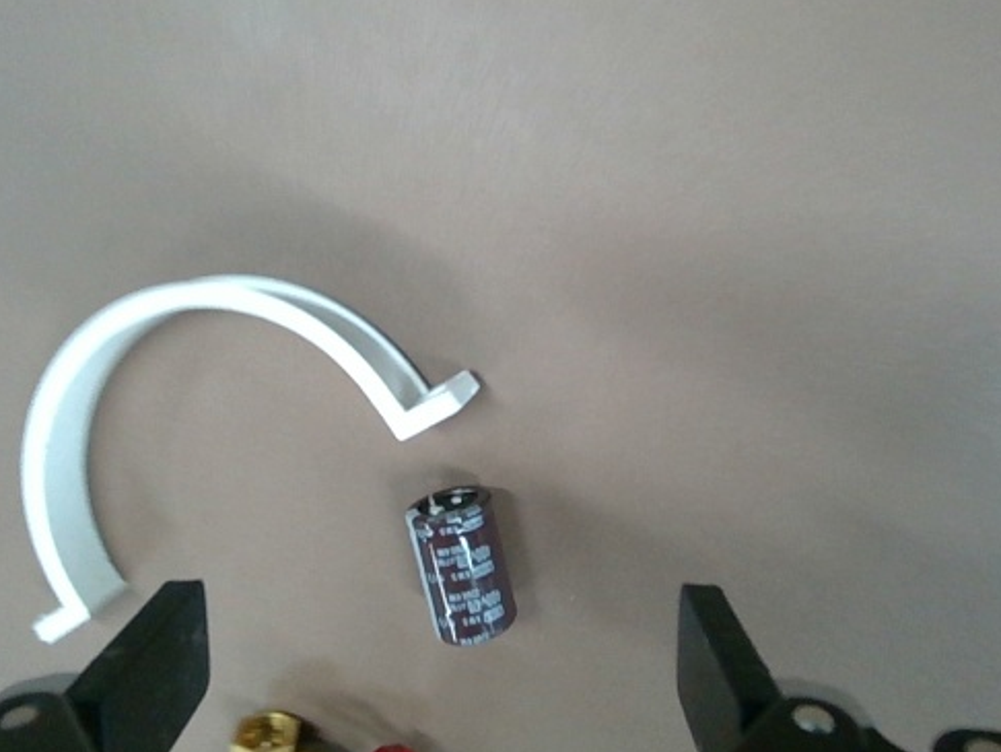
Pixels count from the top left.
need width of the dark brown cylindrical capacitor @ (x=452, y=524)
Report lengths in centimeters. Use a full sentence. The real width of the dark brown cylindrical capacitor @ (x=452, y=524) is roughly 2.9 centimetres.
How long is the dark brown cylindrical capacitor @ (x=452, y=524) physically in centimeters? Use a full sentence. Based on the photo, the length of the dark brown cylindrical capacitor @ (x=452, y=524) is estimated at 5.1 centimetres.
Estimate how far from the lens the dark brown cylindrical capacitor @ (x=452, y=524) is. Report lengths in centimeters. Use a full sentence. The dark brown cylindrical capacitor @ (x=452, y=524) sits 26.4 centimetres from the camera.
